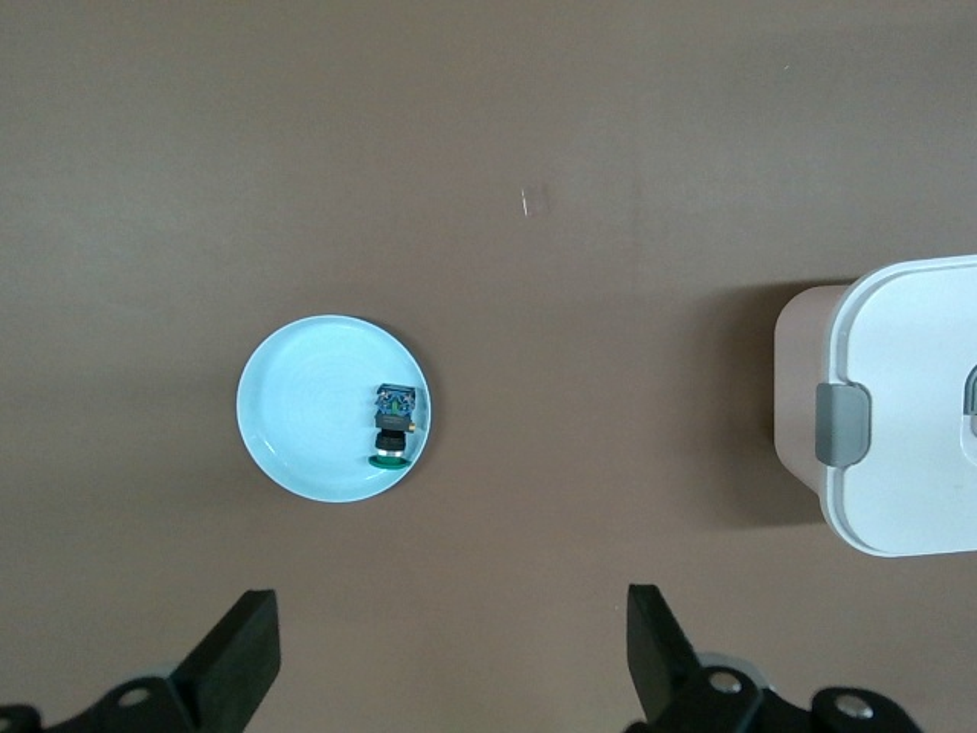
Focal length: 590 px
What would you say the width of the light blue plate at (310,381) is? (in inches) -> 7.3 in
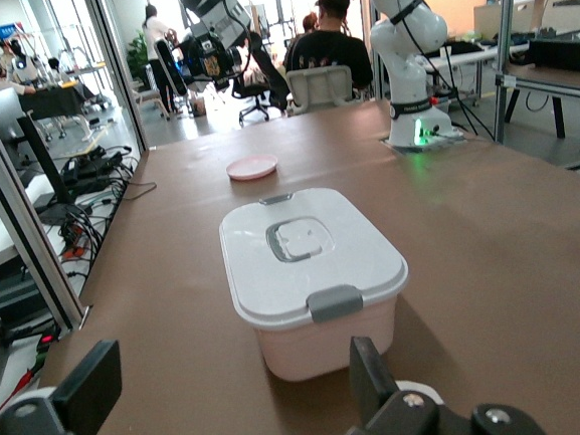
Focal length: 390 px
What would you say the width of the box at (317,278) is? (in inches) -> 9.1 in
